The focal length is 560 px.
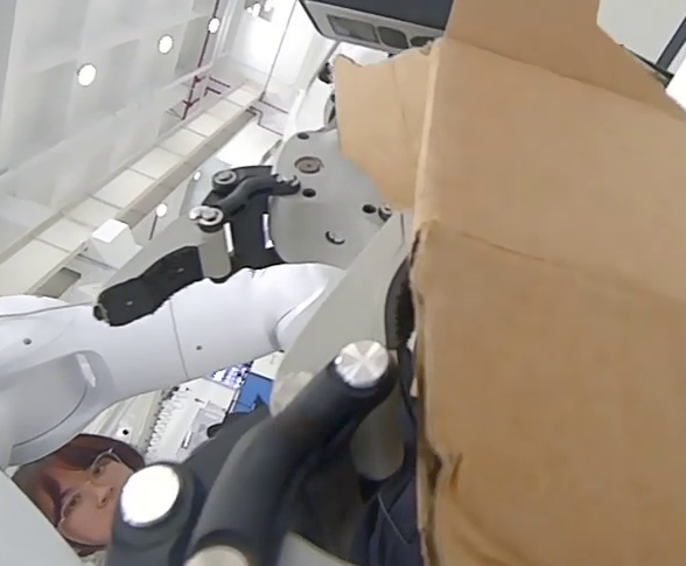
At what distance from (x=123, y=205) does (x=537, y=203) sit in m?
7.128

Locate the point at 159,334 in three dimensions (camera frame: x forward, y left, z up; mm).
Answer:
(561, 170, -45)

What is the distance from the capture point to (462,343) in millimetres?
70

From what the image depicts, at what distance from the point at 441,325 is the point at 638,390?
0.028m

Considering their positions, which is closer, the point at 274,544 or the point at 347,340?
the point at 274,544

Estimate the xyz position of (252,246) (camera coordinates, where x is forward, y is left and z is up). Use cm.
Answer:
(24.0, 3.8, 1.6)

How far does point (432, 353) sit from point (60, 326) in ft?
1.746

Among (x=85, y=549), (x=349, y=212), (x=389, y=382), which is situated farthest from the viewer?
(x=85, y=549)

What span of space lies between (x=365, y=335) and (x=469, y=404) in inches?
1.28

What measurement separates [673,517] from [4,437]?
0.549m

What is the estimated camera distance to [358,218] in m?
0.224

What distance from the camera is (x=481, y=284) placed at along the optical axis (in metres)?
0.075

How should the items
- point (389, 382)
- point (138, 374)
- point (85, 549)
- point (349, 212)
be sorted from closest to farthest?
point (389, 382)
point (349, 212)
point (138, 374)
point (85, 549)

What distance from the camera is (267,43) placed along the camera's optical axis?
7.480 m

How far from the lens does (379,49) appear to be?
0.190 m

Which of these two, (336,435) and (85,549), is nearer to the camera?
(336,435)

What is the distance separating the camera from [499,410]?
6.6cm

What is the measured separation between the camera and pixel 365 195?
0.746ft

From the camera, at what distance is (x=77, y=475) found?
1026mm

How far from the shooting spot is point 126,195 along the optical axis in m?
6.835

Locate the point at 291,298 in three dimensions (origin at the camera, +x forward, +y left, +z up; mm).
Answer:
(558, 51, -13)

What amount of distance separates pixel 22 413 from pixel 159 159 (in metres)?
7.217

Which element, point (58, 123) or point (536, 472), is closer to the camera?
point (536, 472)
